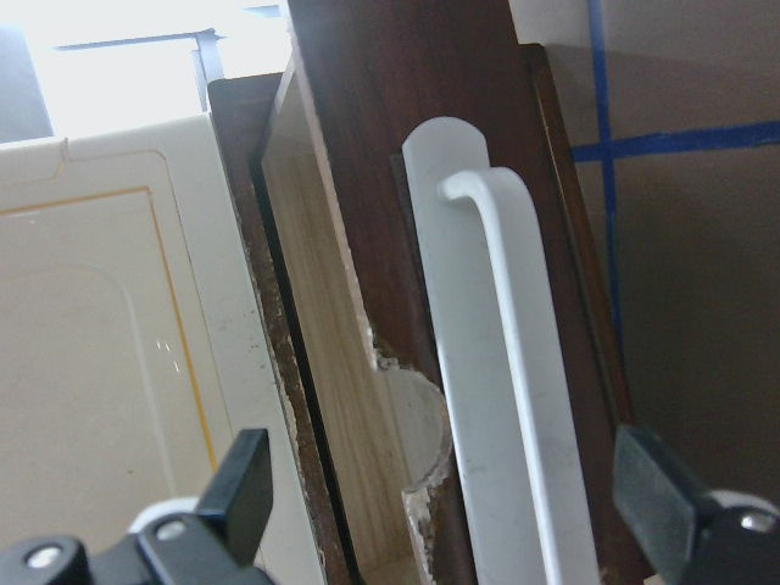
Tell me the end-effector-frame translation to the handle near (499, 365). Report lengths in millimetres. right by 15 millimetres, then up by 21 millimetres, then back by 5 millimetres
